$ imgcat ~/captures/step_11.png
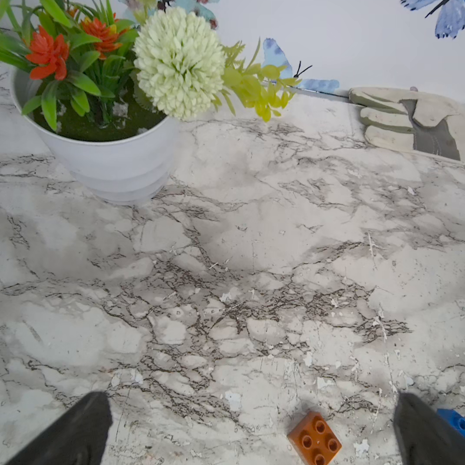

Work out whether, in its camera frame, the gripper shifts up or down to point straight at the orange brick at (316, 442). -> Down
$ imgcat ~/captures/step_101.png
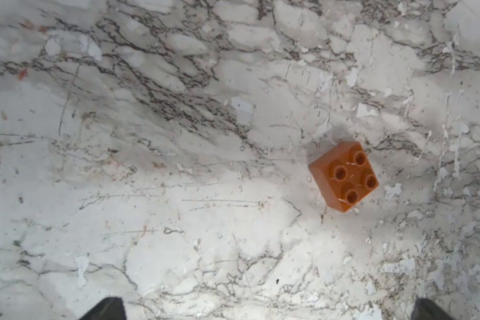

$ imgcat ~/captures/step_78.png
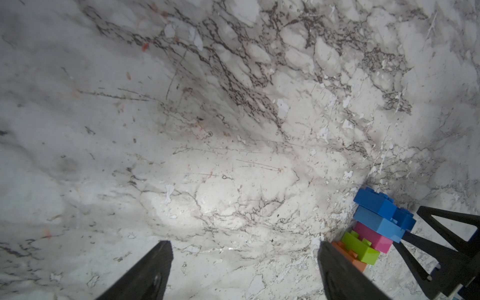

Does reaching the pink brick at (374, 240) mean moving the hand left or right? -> Right
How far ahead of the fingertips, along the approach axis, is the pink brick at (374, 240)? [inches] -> 3.3 in
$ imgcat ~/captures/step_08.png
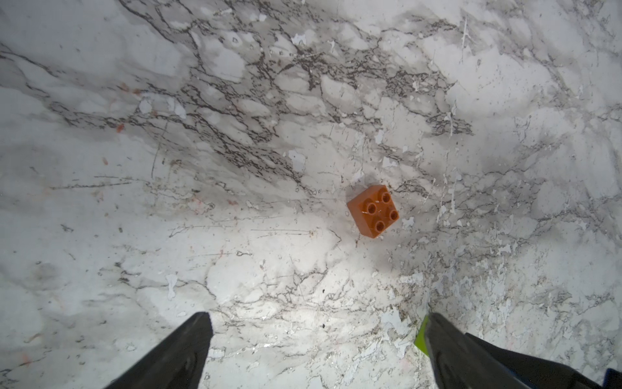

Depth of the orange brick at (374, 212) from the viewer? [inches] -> 6.9 in
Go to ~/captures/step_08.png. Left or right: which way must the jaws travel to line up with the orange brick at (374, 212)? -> Right
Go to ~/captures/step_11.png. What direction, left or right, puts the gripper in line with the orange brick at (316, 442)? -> Right
